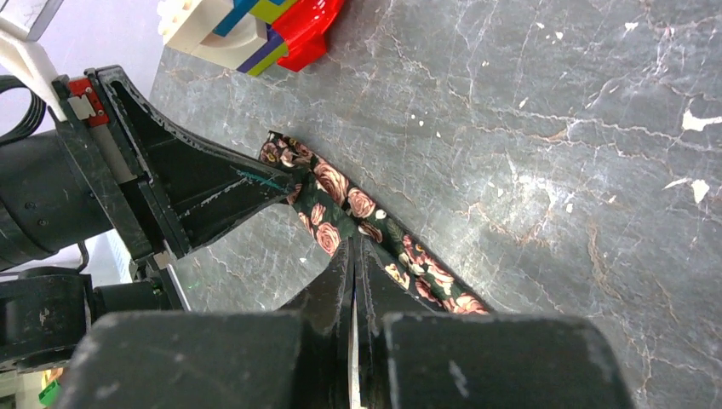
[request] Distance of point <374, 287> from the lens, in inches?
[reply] Measured from the camera, point <374, 287> is 4 in away.
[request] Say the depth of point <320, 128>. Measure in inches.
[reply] Seen from the camera, point <320, 128> lies at a depth of 10 in.
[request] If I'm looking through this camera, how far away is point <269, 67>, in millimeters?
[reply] From the lens, point <269, 67> is about 311 mm away.
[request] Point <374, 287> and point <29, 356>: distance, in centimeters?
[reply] In the real scene, point <374, 287> and point <29, 356> are separated by 37 cm, point to point.
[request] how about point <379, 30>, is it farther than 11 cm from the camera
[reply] yes
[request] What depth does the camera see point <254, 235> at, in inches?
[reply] The range from the camera to point <254, 235> is 12 in.
